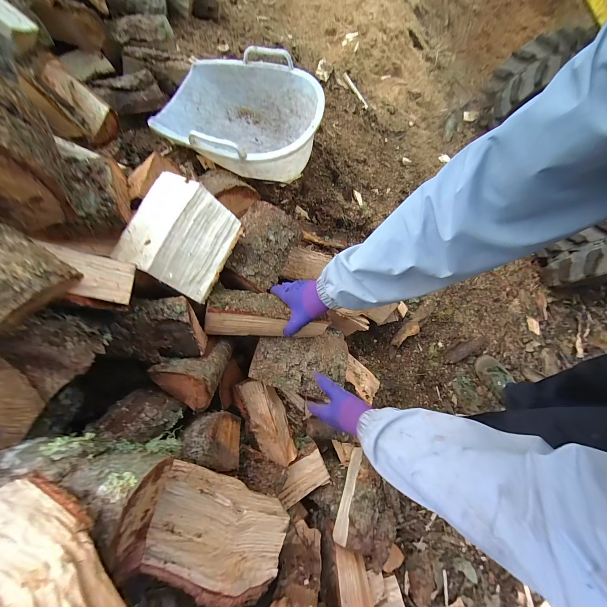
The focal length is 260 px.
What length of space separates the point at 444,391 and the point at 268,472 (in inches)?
29.61

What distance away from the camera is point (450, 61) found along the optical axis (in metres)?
1.62

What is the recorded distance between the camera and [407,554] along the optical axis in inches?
30.58

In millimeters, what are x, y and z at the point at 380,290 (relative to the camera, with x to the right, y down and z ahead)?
(117, -20, 398)

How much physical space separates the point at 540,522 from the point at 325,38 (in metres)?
1.81

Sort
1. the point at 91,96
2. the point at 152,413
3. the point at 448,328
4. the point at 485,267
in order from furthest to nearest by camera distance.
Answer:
the point at 448,328 > the point at 91,96 > the point at 152,413 > the point at 485,267

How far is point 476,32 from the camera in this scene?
1646mm

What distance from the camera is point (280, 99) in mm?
873

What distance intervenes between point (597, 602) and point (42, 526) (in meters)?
0.41

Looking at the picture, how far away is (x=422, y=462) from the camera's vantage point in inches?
12.78

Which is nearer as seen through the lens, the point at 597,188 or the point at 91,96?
the point at 597,188

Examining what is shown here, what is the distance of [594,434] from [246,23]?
5.544 feet

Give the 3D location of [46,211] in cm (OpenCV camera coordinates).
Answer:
(-29.7, -10.7, 30.6)

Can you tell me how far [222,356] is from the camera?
1.665 feet

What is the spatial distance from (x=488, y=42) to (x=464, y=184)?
2.26 m

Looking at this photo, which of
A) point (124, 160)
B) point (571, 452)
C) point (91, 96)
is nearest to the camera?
point (571, 452)

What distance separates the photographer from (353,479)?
663 mm

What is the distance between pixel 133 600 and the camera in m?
0.34

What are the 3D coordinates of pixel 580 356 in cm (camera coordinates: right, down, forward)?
(124.0, 23.6, 118.4)

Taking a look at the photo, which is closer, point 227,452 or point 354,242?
point 227,452

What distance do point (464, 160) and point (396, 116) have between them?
1337 millimetres

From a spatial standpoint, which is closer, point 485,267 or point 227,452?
point 485,267

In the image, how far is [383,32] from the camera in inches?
56.25
